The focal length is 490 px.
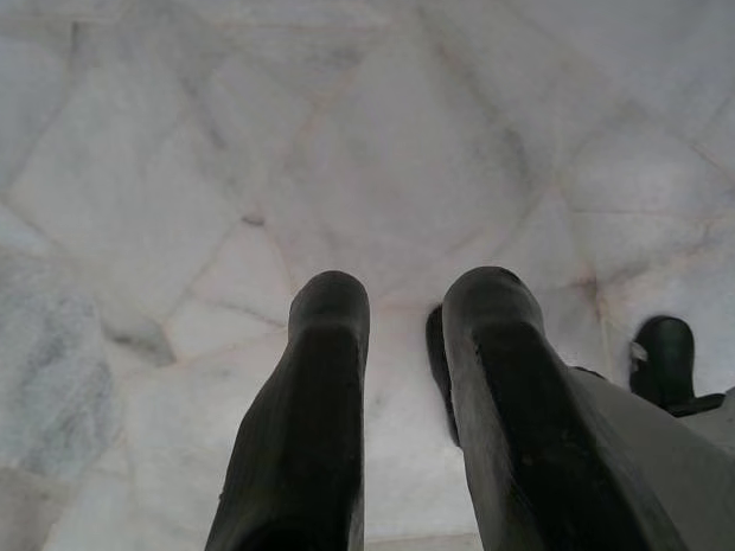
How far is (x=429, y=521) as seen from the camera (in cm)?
62.1

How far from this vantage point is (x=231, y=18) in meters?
0.638

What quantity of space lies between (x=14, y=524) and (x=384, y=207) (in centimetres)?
68.7

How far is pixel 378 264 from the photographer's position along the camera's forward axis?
62.6 cm

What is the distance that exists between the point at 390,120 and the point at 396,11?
0.141m

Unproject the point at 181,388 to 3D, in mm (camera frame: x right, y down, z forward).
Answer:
(-254, 155, 659)

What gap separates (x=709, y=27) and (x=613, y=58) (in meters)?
0.118

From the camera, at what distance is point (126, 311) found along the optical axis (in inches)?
26.15

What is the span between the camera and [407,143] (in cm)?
61.8

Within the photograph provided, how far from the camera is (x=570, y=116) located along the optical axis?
23.49 inches

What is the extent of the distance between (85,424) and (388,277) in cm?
47.3

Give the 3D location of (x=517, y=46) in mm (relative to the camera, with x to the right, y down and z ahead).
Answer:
(190, -290, 601)

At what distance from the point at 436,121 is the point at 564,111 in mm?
160

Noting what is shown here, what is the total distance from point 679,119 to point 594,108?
10.4 cm

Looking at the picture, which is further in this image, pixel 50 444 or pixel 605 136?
pixel 50 444

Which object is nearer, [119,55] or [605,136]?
[605,136]

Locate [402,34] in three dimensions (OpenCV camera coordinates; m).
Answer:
(0.045, -0.310, 0.615)

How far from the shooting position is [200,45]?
644 millimetres

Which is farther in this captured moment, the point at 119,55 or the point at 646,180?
the point at 119,55

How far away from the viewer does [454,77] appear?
0.610 m

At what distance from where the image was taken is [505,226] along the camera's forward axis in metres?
0.608
